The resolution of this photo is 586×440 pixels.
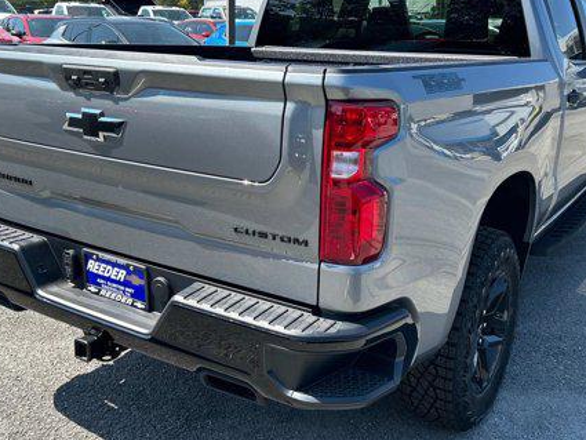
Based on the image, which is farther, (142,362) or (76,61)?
(142,362)

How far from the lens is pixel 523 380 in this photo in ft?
11.5

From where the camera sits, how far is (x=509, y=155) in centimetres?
293

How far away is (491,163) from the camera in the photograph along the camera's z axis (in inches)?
108

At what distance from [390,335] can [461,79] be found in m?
0.97

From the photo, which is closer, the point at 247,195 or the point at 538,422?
the point at 247,195

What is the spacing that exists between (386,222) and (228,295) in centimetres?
58

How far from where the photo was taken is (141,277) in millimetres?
2550

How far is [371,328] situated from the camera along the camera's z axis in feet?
7.10

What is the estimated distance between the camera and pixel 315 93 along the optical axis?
201 cm

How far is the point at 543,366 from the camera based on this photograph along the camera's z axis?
11.9 ft

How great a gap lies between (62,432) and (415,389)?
1.49 meters

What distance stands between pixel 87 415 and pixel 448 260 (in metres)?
1.75

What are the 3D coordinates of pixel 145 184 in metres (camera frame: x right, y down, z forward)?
(-0.52, -0.13, 2.44)

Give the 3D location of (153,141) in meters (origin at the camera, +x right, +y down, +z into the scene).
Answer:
(-0.48, -0.27, 2.36)

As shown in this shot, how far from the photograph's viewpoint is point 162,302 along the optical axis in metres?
2.52

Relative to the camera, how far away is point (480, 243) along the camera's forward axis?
2864 mm

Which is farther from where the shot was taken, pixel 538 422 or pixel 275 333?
pixel 538 422

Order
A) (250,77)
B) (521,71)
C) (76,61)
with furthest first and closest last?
(521,71) > (76,61) > (250,77)

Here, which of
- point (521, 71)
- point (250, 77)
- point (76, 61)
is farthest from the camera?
point (521, 71)

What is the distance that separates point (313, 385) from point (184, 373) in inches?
56.0

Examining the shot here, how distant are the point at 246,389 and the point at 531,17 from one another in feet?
8.20

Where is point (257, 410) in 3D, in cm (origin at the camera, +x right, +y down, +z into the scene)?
(-16, 86, 319)
